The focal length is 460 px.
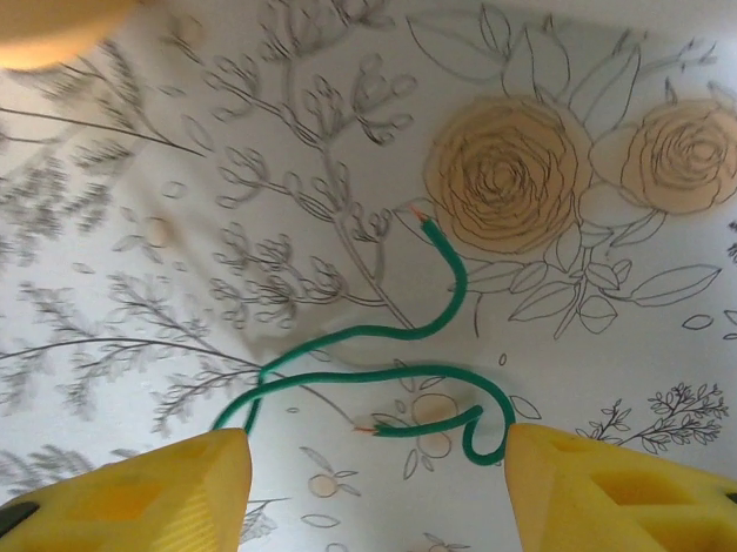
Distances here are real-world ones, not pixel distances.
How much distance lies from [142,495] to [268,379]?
6.3 centimetres

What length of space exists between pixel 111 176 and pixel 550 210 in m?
0.120

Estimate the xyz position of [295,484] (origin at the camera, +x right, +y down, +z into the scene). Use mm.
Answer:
(-22, 64, 140)

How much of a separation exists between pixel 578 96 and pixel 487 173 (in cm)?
2.7

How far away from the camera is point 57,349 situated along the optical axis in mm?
145

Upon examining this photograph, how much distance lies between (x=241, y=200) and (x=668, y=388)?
12.2 cm

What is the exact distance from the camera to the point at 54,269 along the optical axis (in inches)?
5.50

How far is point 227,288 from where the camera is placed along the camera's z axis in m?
0.131

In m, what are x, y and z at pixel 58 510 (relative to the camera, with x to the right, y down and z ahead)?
(-0.043, 0.032, 0.063)

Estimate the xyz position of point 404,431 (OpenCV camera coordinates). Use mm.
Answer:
(10, 43, 128)

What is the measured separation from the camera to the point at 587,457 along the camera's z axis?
0.244 feet

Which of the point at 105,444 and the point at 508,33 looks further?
the point at 105,444

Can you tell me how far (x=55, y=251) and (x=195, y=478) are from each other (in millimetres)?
104

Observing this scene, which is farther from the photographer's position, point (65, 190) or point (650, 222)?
point (65, 190)

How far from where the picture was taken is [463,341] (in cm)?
12.2

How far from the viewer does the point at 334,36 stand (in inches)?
4.45

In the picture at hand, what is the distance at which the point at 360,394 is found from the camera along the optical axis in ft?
0.427

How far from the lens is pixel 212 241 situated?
0.129 metres

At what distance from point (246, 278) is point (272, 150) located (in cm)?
3.6

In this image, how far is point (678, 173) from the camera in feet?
0.347

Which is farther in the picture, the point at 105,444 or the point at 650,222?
the point at 105,444
